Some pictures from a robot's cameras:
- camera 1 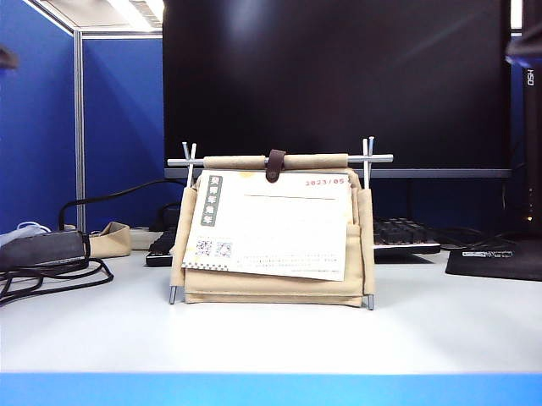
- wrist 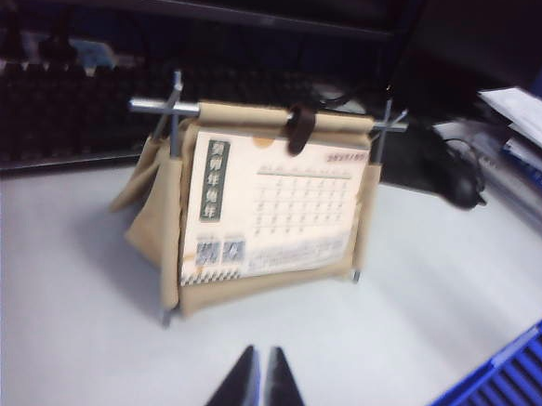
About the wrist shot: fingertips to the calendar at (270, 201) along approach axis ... 22.1 cm
